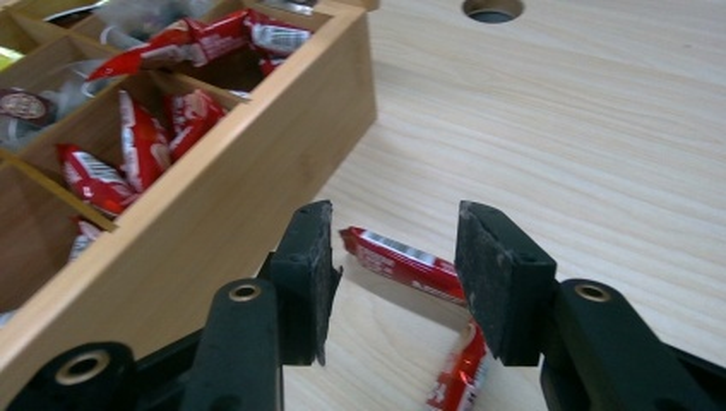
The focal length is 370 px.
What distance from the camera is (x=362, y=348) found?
0.17 meters

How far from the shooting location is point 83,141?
0.553 ft

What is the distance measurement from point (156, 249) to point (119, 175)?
0.05m

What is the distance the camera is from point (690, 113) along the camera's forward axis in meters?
0.22

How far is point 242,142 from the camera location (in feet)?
0.49

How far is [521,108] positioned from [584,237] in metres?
0.10

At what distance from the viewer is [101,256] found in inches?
4.71

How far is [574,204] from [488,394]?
0.11m

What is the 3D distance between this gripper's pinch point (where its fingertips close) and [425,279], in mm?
61

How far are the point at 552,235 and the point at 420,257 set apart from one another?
2.93 inches

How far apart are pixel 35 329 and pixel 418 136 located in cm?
19.9

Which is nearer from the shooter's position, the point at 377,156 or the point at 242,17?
the point at 242,17

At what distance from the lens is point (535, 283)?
0.226 ft

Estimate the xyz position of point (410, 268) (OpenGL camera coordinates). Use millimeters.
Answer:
(21, -28, -165)

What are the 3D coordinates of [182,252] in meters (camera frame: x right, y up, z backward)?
(-0.070, -0.018, -0.144)

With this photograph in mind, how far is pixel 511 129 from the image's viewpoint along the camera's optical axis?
230 millimetres

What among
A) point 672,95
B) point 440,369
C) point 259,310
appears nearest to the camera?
point 259,310

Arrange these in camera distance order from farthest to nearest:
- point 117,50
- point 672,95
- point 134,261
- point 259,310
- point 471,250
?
point 672,95 → point 117,50 → point 134,261 → point 471,250 → point 259,310

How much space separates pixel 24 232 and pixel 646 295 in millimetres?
278

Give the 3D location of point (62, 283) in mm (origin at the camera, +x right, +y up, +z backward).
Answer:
(-94, -24, -115)

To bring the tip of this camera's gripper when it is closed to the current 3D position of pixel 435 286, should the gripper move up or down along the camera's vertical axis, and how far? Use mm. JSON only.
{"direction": "down", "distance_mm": 29}

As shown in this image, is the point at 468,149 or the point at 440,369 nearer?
the point at 440,369

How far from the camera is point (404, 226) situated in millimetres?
200

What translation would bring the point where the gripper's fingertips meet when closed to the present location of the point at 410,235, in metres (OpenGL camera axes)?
(0.016, -0.009, -0.084)

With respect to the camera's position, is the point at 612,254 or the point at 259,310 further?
the point at 612,254

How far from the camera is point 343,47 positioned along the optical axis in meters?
0.18

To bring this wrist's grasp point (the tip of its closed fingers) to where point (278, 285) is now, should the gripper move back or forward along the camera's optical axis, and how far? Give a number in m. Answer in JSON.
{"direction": "back", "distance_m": 0.043}
